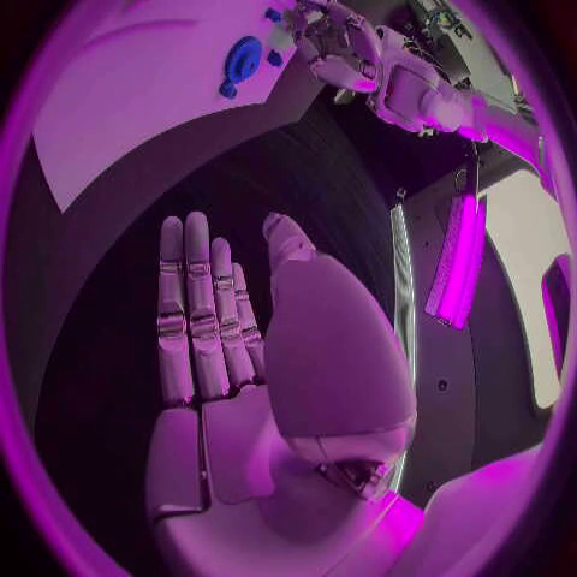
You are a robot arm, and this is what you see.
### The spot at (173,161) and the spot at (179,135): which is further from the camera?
That would be the spot at (173,161).

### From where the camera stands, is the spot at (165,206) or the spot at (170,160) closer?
The spot at (170,160).

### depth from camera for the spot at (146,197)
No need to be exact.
About 7 inches from the camera.

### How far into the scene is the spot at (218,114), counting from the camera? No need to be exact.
8 inches from the camera.

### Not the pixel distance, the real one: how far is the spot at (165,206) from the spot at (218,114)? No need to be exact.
About 6 inches apart.

